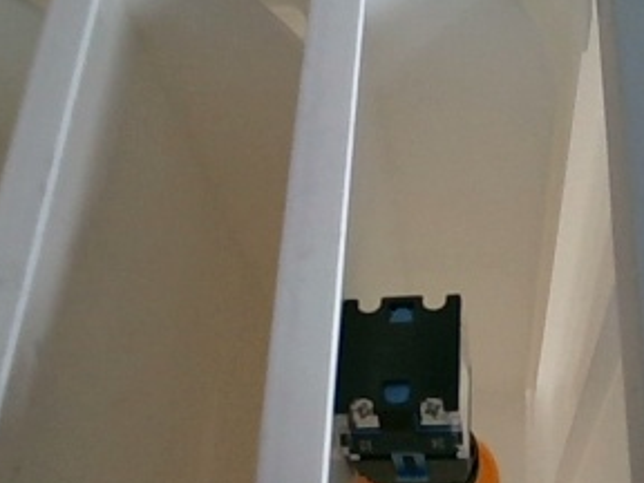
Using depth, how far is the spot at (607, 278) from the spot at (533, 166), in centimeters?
6.6 centimeters
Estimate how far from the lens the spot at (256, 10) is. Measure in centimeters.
23.5 centimeters
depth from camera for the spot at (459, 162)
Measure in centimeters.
26.5 centimeters
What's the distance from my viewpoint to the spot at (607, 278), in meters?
0.208 meters
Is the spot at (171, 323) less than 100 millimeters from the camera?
no
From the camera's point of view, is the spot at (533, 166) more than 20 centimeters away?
yes
